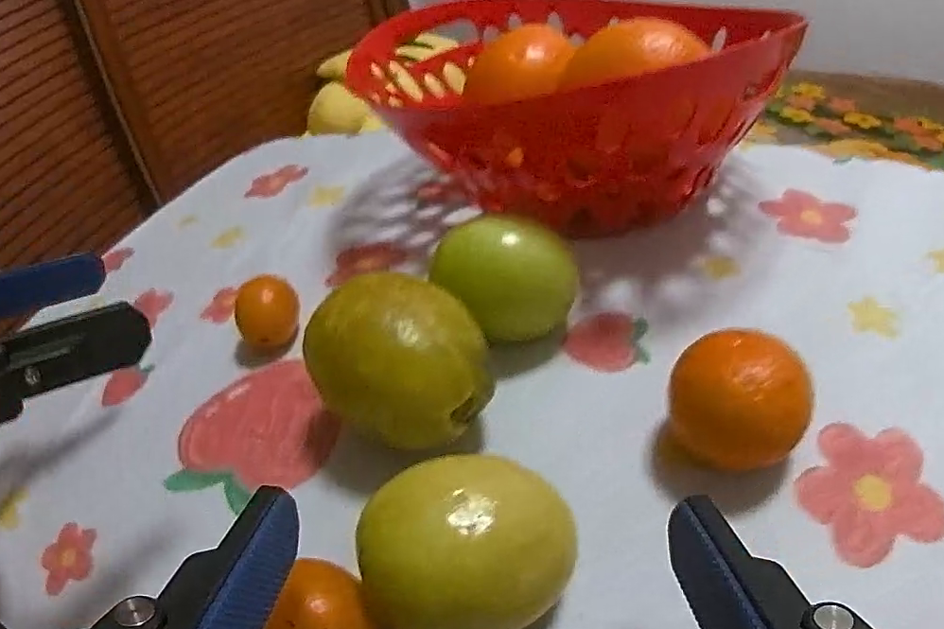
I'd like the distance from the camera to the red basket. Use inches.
Approx. 8.5 inches

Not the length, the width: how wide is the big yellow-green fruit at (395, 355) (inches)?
Approx. 2.4 inches

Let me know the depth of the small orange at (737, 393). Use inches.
Approx. 5.9 inches

